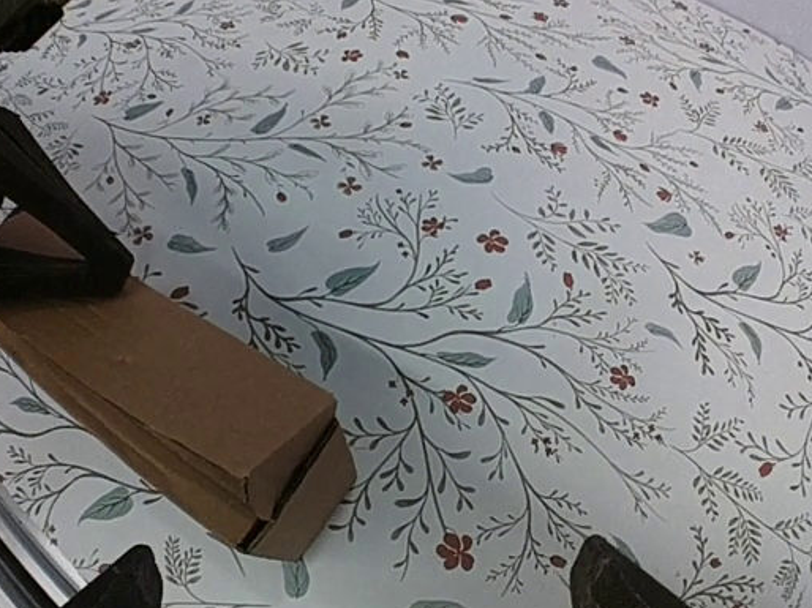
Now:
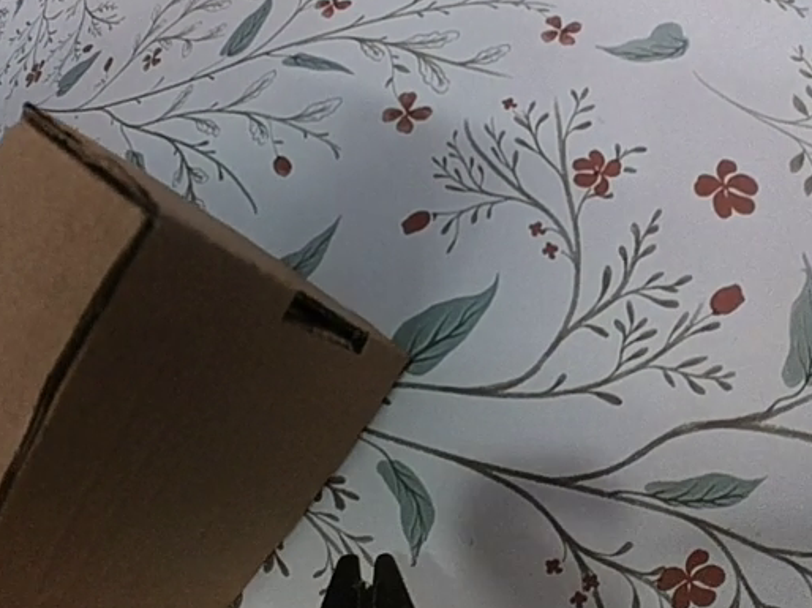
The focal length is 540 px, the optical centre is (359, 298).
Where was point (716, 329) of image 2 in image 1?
[476, 295]
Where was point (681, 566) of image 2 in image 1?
[454, 390]
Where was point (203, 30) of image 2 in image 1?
[240, 113]
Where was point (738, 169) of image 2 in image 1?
[500, 234]
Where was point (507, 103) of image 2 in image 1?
[398, 191]
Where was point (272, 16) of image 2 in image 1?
[285, 119]
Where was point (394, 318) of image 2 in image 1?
[329, 271]
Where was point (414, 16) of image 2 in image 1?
[362, 140]
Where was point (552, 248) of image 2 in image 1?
[405, 253]
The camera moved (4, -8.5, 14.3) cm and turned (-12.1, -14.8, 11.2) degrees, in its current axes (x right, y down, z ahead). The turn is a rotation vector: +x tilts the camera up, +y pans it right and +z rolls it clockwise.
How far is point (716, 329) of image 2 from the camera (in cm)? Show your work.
Match in image 1: (476, 295)
Lens distortion: too large to triangulate
Depth by eye ≈ 10.8 cm
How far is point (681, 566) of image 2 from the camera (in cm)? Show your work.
Match in image 1: (454, 390)
Lens distortion: too large to triangulate
Depth by eye ≈ 9.7 cm
